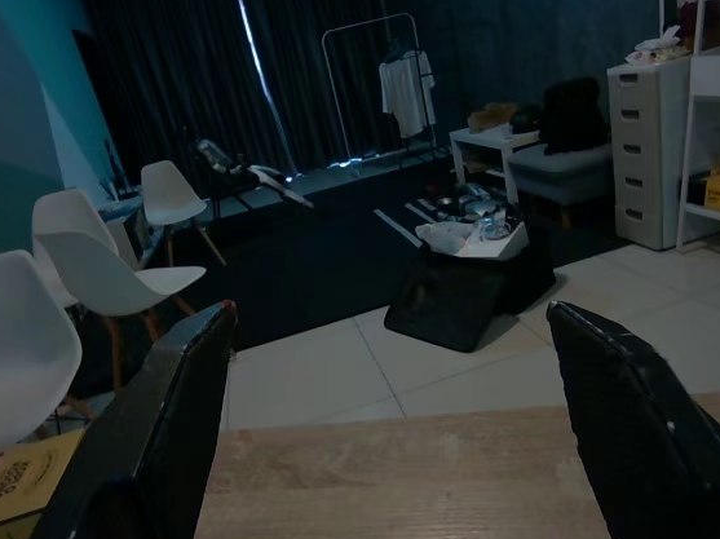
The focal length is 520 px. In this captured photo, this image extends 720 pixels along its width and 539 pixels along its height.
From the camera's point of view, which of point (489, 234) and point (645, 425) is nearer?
point (645, 425)

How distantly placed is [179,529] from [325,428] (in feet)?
1.24

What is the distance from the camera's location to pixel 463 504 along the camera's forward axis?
0.34m

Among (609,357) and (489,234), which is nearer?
(609,357)

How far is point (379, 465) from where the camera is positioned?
0.38m

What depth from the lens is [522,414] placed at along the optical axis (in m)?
0.40

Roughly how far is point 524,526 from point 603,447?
0.26 metres

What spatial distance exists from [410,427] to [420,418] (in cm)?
1.4

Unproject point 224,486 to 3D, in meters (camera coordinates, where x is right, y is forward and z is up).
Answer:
(-0.104, 0.397, -0.167)

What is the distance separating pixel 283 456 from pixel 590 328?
366mm

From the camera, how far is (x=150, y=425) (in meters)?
0.07

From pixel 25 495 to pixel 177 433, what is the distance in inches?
14.65

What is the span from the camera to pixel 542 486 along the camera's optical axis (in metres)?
0.34

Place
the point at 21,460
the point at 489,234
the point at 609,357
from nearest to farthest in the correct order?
the point at 609,357
the point at 21,460
the point at 489,234

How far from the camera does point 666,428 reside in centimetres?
7.1

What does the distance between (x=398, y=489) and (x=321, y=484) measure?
0.06m

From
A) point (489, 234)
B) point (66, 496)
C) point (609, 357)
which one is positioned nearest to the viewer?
point (66, 496)

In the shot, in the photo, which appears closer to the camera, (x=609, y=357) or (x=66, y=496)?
(x=66, y=496)

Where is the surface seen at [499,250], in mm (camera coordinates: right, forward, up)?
(446, 1646, 63)

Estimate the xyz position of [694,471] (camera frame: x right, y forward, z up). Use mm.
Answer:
(42, 66, -25)

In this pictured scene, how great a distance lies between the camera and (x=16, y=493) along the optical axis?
0.36 m

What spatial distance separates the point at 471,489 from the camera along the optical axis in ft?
1.13

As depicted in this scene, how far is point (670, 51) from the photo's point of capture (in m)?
1.57
